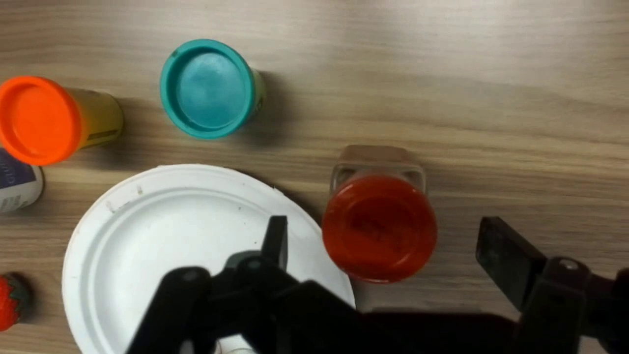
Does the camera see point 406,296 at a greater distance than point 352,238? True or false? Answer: True
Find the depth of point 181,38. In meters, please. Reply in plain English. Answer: Roughly 0.239 m.
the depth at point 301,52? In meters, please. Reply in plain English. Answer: Estimated at 0.230 m.
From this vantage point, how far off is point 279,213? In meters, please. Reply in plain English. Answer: Roughly 0.234 m.
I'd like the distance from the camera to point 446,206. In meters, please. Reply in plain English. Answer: Close to 0.239 m.
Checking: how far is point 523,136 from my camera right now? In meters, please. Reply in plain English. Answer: I'd say 0.223 m.
